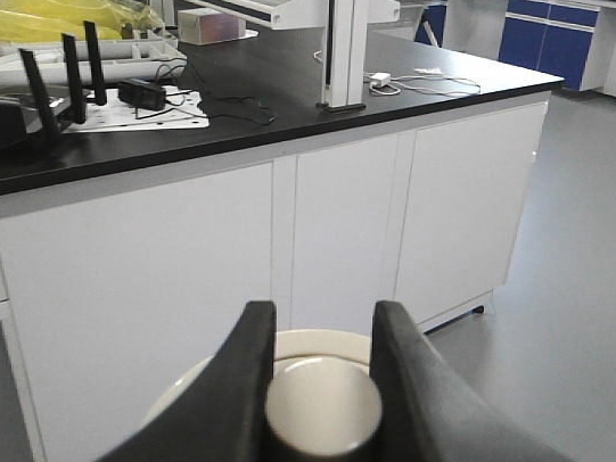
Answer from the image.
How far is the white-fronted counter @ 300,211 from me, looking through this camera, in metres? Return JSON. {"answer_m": 1.2}
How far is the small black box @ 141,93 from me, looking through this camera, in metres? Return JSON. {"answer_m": 1.1}
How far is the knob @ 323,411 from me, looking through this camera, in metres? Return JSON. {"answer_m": 0.1}
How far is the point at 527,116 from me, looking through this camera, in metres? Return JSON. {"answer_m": 1.5}
